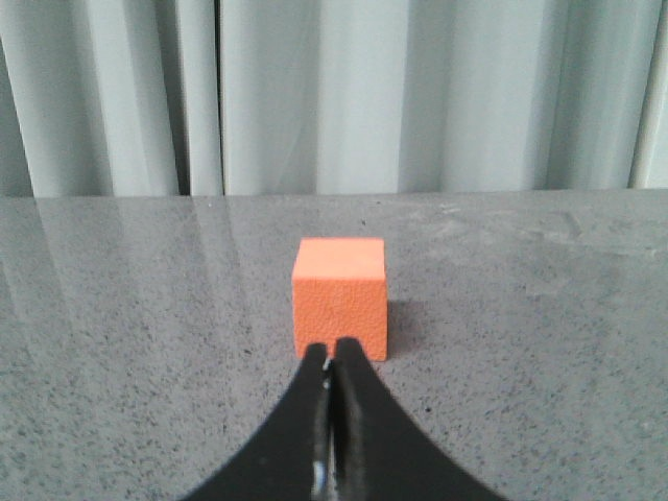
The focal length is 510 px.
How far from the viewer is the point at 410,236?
54.0 cm

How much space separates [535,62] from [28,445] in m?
0.616

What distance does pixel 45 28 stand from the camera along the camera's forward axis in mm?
633

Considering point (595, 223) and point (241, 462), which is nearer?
point (241, 462)

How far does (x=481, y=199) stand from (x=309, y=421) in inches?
23.91

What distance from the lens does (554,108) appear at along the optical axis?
65.4cm

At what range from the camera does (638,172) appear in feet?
2.226

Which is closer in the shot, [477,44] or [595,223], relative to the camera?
[595,223]

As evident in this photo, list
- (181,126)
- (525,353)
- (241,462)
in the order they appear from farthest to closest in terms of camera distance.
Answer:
(181,126) → (525,353) → (241,462)

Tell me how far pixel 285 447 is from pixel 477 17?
62.8 cm

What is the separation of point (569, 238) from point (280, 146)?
0.360 metres

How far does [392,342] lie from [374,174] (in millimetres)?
354

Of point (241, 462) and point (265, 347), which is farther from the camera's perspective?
point (265, 347)

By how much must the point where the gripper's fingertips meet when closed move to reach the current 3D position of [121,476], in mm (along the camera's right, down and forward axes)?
(-106, 85, 138)

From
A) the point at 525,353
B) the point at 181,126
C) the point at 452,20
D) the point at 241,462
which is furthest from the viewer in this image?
the point at 181,126

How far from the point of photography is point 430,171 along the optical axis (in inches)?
27.08

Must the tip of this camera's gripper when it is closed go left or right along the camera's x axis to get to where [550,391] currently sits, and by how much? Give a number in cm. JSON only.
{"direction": "right", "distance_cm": 12.7}

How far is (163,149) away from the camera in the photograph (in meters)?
0.668

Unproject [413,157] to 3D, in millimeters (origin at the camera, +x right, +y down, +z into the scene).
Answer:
(108, -106, 669)

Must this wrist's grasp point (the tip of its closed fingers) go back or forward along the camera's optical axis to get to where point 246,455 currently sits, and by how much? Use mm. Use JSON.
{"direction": "back", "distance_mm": 45}

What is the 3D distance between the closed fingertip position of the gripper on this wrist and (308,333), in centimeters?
21.8

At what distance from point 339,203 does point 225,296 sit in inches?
10.31

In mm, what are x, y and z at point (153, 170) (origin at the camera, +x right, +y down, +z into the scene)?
(-230, -88, 672)

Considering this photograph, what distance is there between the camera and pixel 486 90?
635 mm

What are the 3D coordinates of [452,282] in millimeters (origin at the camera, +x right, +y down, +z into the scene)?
(104, 38, 440)

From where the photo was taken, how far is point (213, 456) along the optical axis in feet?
0.870

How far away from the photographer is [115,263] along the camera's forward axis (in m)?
0.491
